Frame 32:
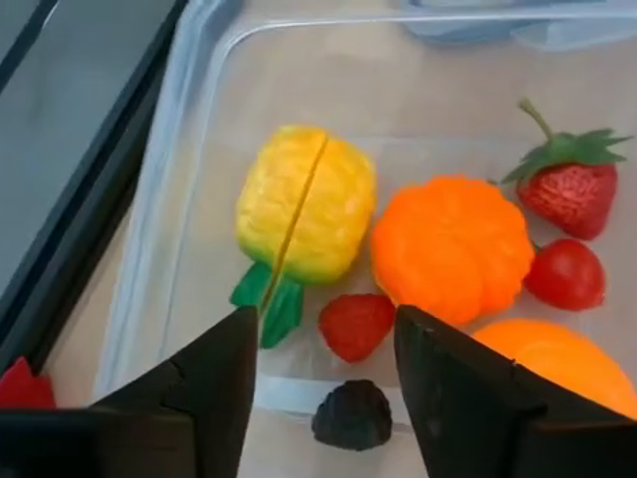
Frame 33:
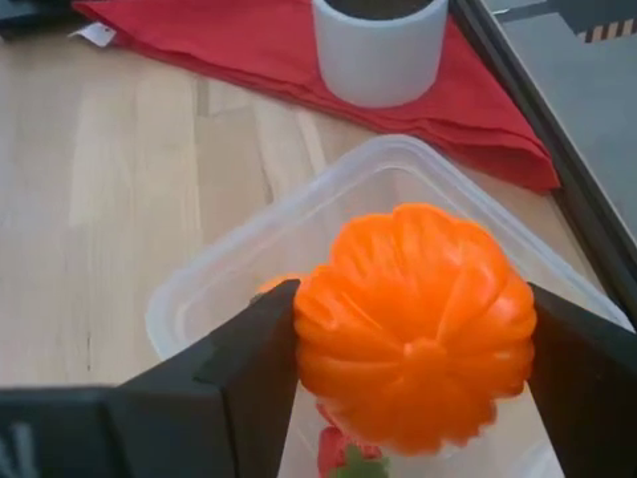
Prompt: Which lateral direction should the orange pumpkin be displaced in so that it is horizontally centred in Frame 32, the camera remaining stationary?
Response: left

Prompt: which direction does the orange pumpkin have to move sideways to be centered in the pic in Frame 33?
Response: left

